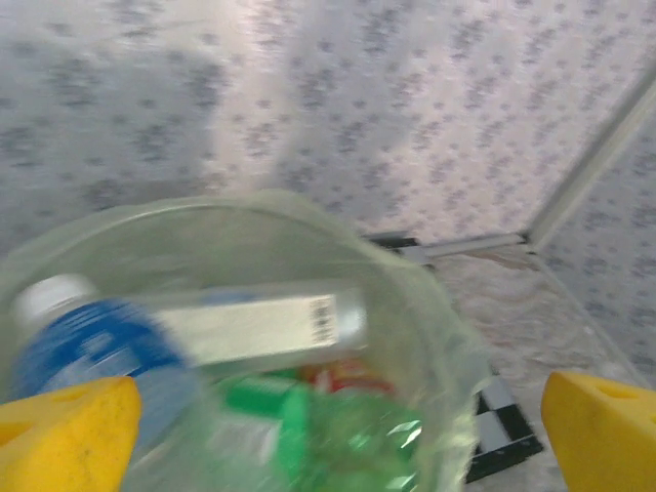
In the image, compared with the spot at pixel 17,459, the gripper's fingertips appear higher.
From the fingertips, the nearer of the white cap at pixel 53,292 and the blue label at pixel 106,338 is the blue label.
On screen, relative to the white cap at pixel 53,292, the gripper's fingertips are lower.
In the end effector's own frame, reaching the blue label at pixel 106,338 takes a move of 10.2 cm left, 4.1 cm down and 7.1 cm forward.
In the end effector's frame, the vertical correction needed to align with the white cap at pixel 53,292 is 3.6 cm down.
